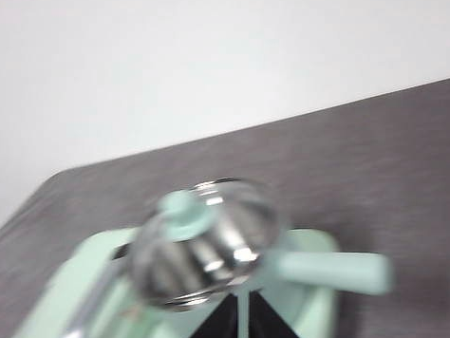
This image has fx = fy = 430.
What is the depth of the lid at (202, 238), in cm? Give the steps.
Physical size: about 14.5 cm
Edge pixels: (130, 274), (271, 206)
Apparent size = sqrt((271 - 130)^2 + (274 - 206)^2) = 157 px
Depth = focal length * physical size / apparent size = 430 * 14.5 / 157 = 39.7 cm
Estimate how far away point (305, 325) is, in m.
0.380
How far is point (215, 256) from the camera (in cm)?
36.5
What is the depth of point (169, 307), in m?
0.350
